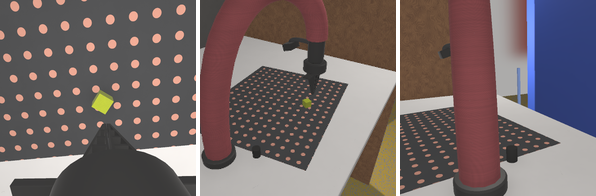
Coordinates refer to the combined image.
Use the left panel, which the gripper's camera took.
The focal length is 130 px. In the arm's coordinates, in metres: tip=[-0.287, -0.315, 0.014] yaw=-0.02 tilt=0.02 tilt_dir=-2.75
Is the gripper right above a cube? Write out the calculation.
Cube: at (102, 102)
Going straight down, the gripper lands at: (104, 110)
Gap right in the picture ≈ -0.004 m
Gap up in the picture ≈ 0.023 m
Picture right, in the arm's axes = (cos(yaw), sin(yaw)) = (cos(-0.02), sin(-0.02)) = (1.000, -0.020)
Picture up, in the arm's axes = (-sin(yaw), cos(yaw)) = (0.020, 1.000)
Move = gap right × picture right + gap up × picture up = -0.004 × (1.000, -0.020) + 0.023 × (0.020, 1.000) = (-0.004, 0.023) m
Target = tip + move = (-0.287, -0.315) + (-0.004, 0.023) = (-0.291, -0.292) m
Length of the move = √((-0.004)² + 0.023²) = 0.023 m
Lined up (within 0.02 m)? 0.023 ≥ 0.02, so no
